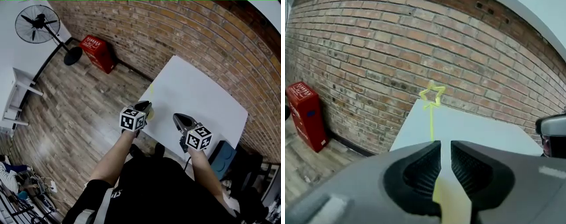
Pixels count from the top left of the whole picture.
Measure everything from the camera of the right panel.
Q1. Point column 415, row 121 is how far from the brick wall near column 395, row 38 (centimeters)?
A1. 44.2 cm

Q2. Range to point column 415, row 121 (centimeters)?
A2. 39.3 cm

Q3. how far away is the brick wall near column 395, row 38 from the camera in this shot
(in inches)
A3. 17.5 in

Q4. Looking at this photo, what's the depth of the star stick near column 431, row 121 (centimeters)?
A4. 41.9 cm

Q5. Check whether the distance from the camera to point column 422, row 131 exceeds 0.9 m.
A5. no

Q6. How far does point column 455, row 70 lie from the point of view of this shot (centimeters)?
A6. 48.7 cm

